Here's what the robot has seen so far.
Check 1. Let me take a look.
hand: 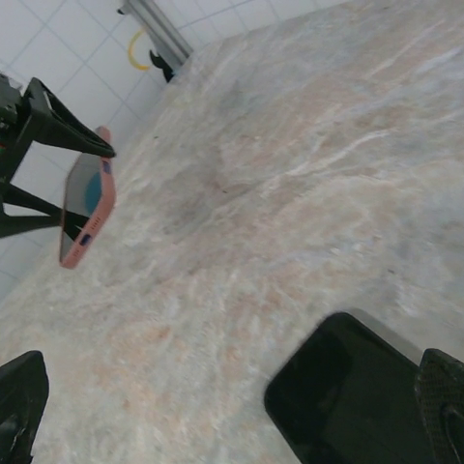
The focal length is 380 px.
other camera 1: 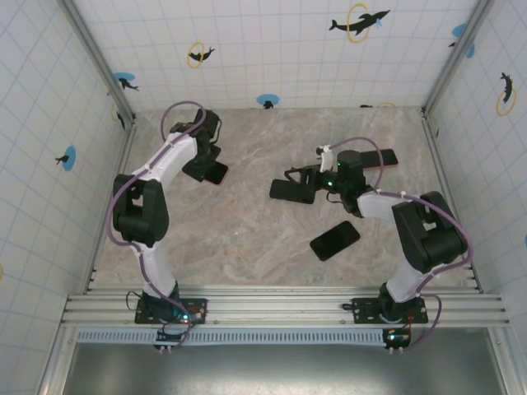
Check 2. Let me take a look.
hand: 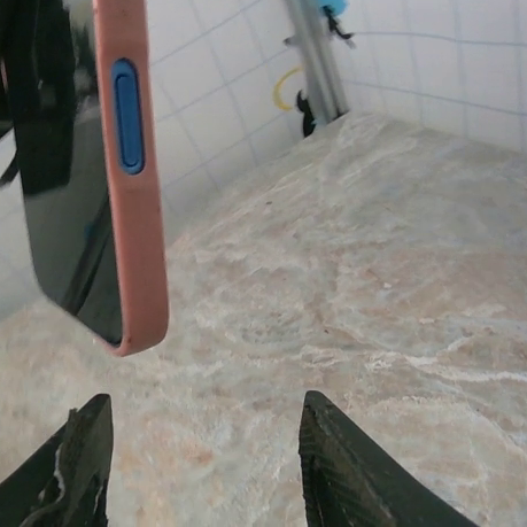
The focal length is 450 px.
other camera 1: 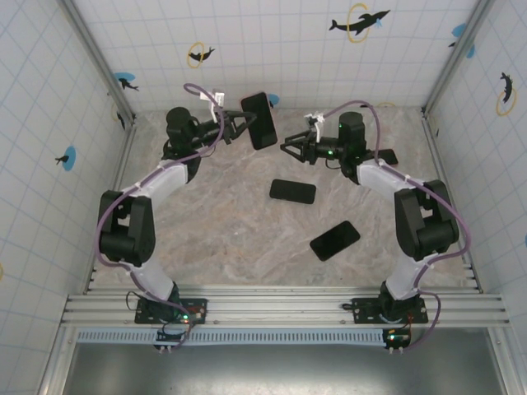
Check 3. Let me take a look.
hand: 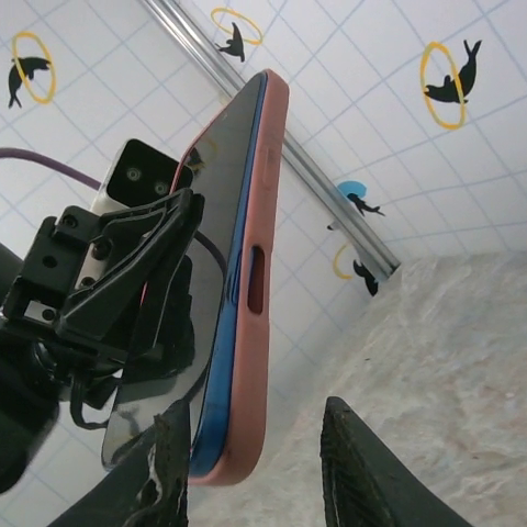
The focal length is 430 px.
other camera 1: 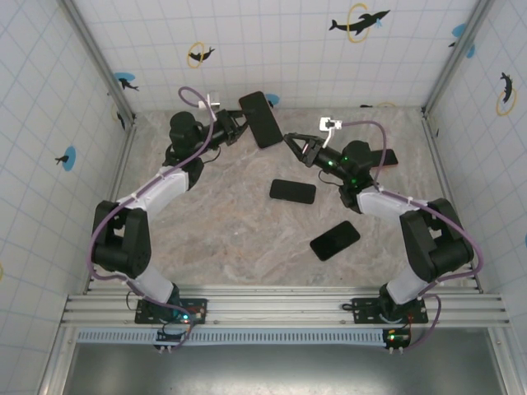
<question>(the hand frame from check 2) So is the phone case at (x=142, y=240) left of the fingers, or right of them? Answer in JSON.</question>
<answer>{"answer": "left"}</answer>
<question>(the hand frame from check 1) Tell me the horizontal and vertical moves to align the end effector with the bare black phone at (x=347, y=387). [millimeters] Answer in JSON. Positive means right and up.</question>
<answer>{"right_mm": 61, "up_mm": -85}</answer>
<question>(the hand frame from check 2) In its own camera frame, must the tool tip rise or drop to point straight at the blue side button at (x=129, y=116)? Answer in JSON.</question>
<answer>{"answer": "up"}</answer>
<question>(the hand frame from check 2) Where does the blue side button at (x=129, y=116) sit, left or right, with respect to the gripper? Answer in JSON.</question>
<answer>{"answer": "left"}</answer>
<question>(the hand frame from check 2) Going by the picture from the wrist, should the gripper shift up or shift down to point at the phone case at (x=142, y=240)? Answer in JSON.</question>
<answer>{"answer": "up"}</answer>
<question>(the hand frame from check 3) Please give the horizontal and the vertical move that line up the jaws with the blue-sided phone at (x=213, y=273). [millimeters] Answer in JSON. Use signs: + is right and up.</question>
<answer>{"right_mm": -14, "up_mm": 12}</answer>
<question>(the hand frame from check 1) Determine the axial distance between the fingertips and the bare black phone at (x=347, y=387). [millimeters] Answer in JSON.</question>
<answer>{"answer_mm": 71}</answer>
